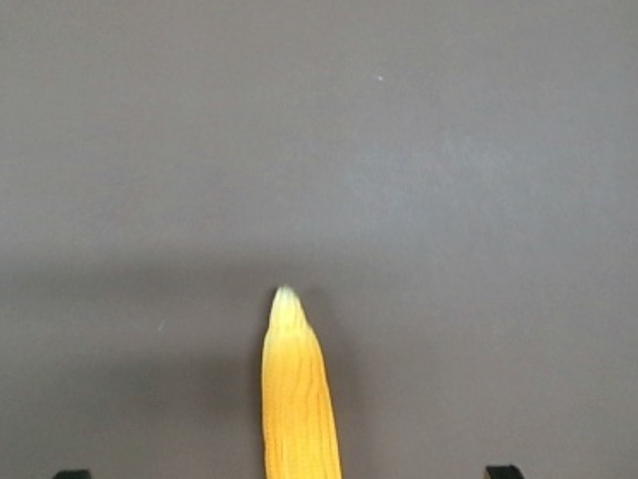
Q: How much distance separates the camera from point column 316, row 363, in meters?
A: It's about 0.439 meters away.
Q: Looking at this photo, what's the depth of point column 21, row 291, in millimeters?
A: Approximately 470 millimeters.
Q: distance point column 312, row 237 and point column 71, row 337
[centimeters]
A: Around 18.4 centimeters, point to point.
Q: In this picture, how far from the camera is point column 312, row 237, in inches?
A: I'd estimate 18.2 inches.
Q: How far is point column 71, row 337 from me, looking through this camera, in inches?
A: Depth: 18.5 inches.
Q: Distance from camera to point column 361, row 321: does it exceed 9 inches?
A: yes
